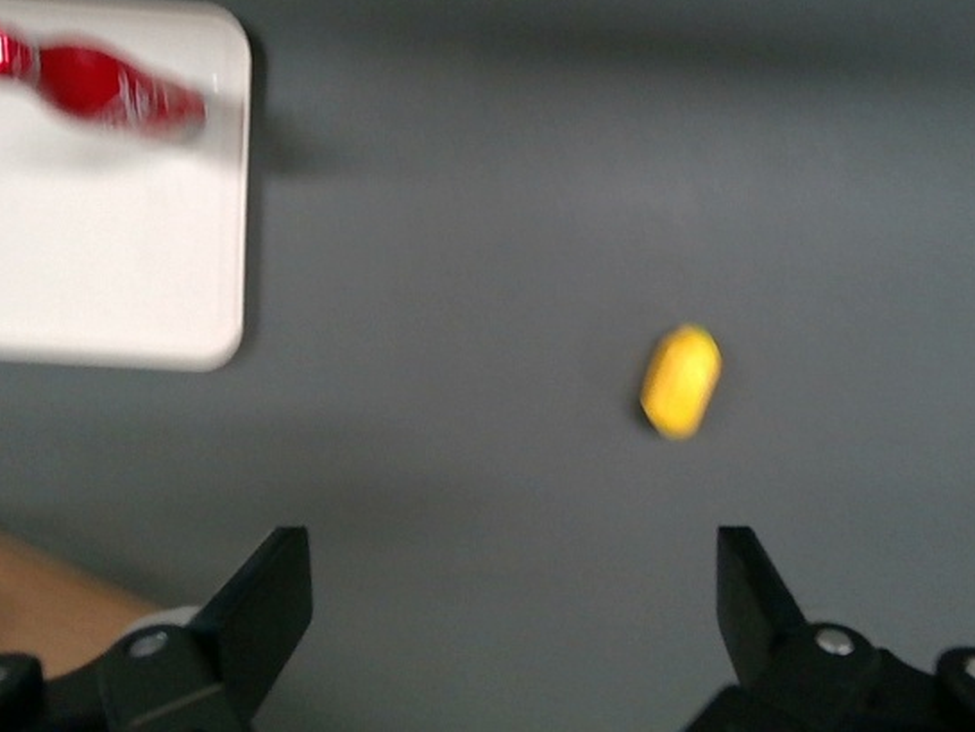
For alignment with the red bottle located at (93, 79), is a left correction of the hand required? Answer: yes
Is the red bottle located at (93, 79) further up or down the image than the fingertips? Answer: up
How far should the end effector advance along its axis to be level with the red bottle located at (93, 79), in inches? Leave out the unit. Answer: 10.5
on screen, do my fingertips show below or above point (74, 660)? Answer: above
